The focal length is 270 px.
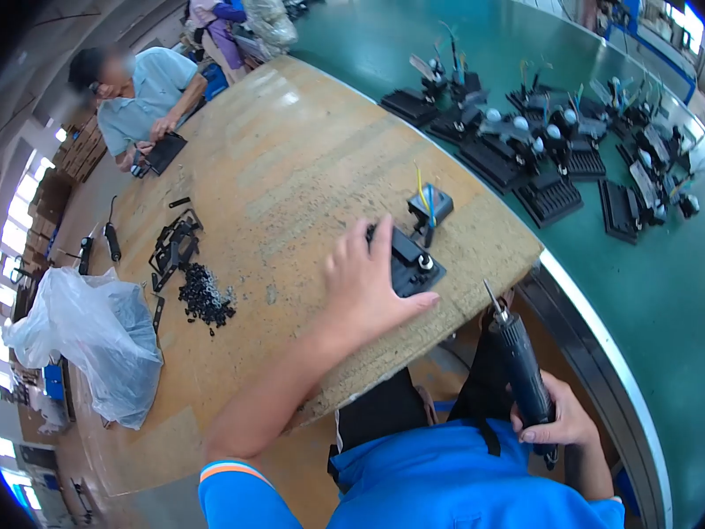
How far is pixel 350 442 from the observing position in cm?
41.8

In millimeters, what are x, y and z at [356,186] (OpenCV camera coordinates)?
(5, -112, 376)

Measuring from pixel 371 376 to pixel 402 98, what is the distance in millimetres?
473

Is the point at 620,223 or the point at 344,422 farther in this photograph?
the point at 344,422

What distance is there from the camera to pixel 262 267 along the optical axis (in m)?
0.37

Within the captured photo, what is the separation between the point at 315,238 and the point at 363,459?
350 millimetres

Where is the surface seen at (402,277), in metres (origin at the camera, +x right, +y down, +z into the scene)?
(0.053, 0.014, 0.286)

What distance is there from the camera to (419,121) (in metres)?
0.42

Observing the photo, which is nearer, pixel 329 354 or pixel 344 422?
pixel 329 354

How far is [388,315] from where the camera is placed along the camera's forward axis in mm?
251

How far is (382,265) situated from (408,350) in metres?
0.10

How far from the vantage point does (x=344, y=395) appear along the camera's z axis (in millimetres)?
273

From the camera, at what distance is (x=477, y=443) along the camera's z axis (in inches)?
11.69

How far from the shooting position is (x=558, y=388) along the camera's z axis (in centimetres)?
19.9

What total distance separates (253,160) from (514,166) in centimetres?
46.1

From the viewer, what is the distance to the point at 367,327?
242mm

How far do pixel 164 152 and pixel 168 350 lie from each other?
569 millimetres

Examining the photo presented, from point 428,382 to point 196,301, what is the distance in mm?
866

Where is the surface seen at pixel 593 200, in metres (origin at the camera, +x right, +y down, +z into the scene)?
(0.390, -0.109, 0.298)

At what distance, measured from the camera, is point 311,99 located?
19.94 inches
